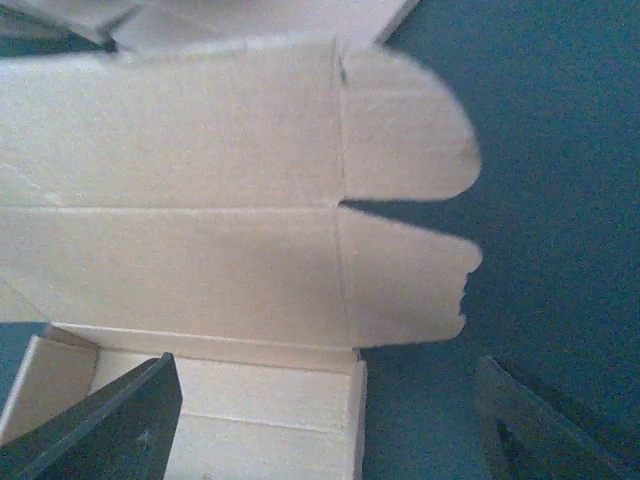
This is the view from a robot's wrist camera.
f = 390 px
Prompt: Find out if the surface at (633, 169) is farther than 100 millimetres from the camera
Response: yep

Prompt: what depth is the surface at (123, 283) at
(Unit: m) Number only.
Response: 0.180

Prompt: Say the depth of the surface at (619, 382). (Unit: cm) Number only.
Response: 20.6

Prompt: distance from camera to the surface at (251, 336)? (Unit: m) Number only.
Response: 0.201

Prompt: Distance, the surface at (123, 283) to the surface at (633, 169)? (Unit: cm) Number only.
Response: 31.0

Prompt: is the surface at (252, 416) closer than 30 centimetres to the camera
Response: yep

